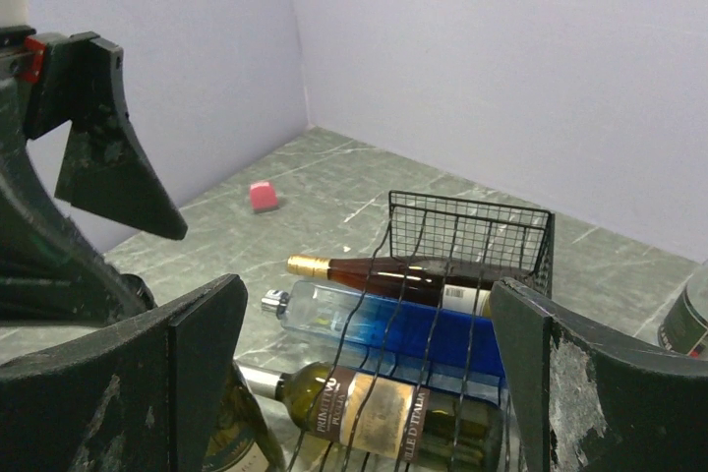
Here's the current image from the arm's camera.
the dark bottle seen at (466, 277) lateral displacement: 4.1 inches to the right
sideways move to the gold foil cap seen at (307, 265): 3.9 inches to the left
